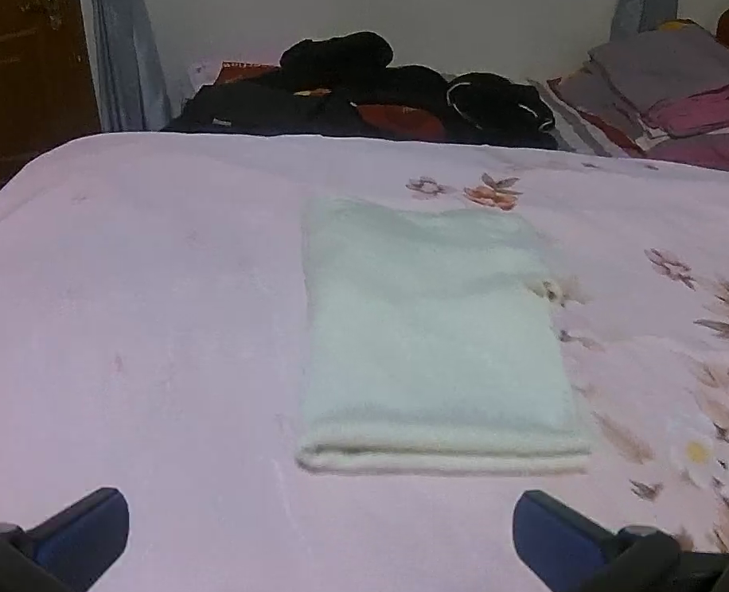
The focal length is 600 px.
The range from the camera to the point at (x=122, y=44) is 171.9 centimeters.
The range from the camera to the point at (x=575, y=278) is 51.2 centimeters.
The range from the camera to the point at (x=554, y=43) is 195.1 centimeters.
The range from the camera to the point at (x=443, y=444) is 35.2 centimeters.
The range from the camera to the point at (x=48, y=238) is 52.8 centimeters.
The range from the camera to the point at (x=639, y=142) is 148.8 centimeters.
